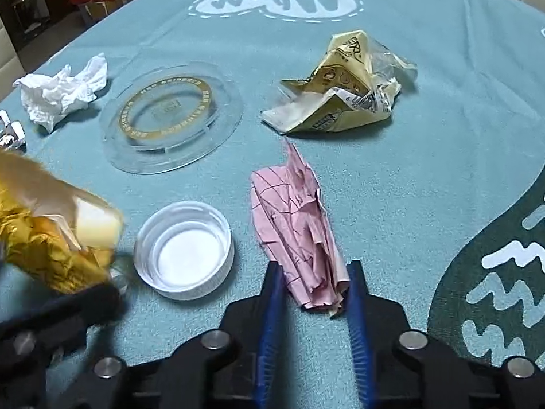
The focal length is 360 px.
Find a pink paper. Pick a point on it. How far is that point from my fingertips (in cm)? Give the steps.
Where the fingertips would meet: pixel (317, 287), depth ≈ 12.9 cm
Pink paper: pixel (288, 214), depth ≈ 14.3 cm
Ahead = object depth − fingertip depth = 14.3 − 12.9 = 1.4 cm
Right of the fingertips ≈ -1.2 cm
Down from the fingertips ≈ -2.7 cm
Distance = √(ahead² + right² + down²) = √(1.4² + (-1.2)² + (-2.7)²) = 3.3 cm
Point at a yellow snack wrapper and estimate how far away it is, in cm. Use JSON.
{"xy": [351, 90], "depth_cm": 16.6}
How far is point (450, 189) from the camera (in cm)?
15.8
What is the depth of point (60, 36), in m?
2.21
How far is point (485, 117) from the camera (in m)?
0.19
